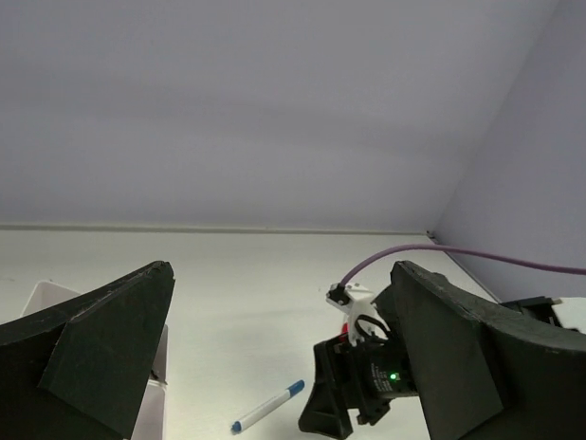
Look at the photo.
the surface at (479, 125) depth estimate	96.2 cm
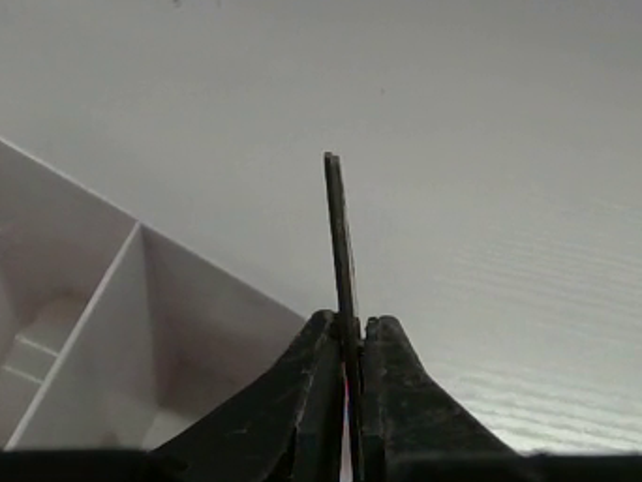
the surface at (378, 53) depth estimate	34.0 cm
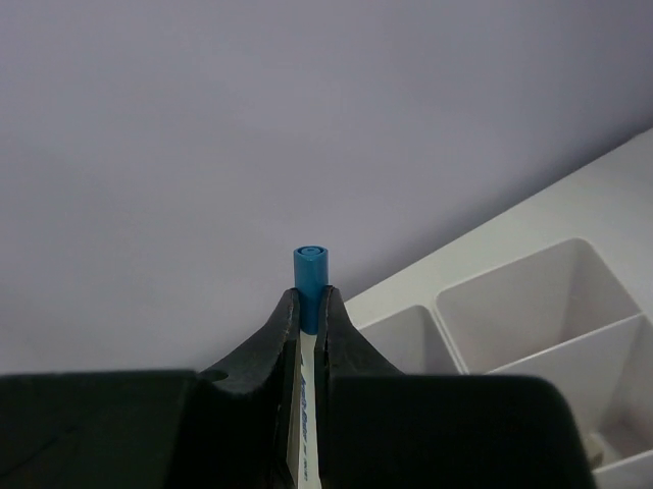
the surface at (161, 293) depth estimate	41.2 cm
